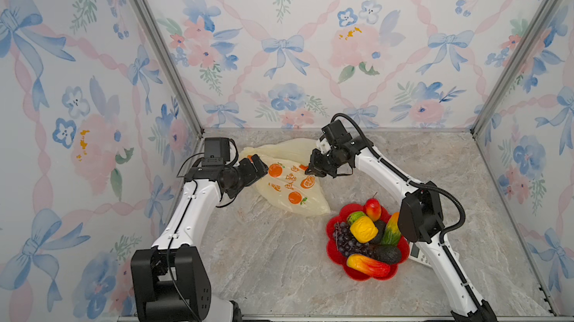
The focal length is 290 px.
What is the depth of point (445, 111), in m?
1.22
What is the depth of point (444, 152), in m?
1.18
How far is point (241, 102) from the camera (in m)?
1.18
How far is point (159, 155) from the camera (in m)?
1.00
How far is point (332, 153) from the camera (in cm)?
87.7
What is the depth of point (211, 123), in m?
1.26
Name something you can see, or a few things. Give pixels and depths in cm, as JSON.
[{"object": "yellow lemon", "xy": [364, 230], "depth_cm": 83.3}, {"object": "dark avocado", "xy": [389, 253], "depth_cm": 82.9}, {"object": "red yellow mango", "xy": [363, 264], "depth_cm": 81.0}, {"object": "purple grape bunch", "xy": [346, 241], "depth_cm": 88.3}]
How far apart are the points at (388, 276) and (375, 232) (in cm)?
12.2
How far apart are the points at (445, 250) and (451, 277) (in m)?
0.06
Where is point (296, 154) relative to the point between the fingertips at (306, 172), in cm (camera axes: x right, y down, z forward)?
-3.7, -6.4, 6.2
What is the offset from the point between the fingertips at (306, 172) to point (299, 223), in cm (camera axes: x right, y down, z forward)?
-2.2, 16.9, -3.2
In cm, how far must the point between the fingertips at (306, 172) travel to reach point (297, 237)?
21.7
